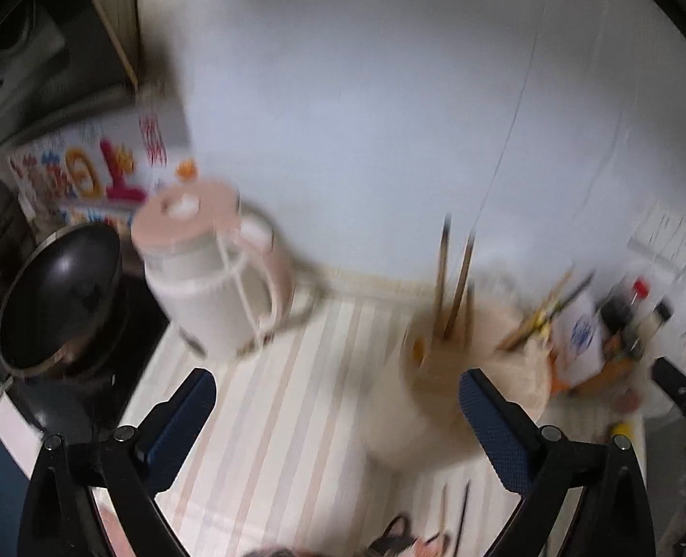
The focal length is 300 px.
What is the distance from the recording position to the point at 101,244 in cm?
37.8

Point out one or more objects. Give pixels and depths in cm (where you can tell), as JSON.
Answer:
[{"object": "cream slotted utensil holder", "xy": [430, 391], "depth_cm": 19.7}, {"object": "striped counter", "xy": [285, 415], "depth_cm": 35.8}, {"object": "black pan", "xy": [63, 294]}, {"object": "pink-lidded white kettle", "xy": [208, 285], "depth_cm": 28.5}]

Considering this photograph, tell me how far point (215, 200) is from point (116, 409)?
349 mm

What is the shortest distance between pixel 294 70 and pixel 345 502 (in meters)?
0.50

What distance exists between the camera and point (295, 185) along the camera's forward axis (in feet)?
1.20

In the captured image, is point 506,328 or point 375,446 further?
point 375,446

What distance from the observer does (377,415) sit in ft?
0.89

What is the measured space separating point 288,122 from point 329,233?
16.9 cm

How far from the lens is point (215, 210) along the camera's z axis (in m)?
0.27

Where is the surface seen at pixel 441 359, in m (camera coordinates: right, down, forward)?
(0.076, 0.062, 0.213)

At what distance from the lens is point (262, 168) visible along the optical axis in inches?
13.91

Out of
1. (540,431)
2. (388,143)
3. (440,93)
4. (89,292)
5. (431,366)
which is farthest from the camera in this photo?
(89,292)

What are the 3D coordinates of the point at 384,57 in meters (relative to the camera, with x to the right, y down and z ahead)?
(0.041, -0.213, 0.225)

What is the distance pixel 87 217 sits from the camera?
490 millimetres

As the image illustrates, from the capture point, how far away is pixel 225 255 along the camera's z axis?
0.28 metres

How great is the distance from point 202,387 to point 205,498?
0.32 m

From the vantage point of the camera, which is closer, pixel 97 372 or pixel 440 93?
pixel 440 93

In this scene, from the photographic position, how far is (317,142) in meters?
0.31
